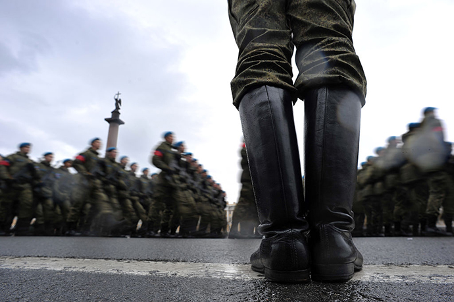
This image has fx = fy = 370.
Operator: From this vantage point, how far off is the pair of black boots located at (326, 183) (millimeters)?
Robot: Somewhere near 765 millimeters.
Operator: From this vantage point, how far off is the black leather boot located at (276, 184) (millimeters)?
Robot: Somewhere near 761 millimeters.
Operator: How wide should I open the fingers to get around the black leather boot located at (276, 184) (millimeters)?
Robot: About 99 millimeters.
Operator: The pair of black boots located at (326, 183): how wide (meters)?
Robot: Roughly 0.212 meters.
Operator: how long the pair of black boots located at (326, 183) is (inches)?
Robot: Probably 15.7 inches.
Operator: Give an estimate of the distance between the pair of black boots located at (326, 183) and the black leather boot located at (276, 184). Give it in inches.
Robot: About 4.1 inches.
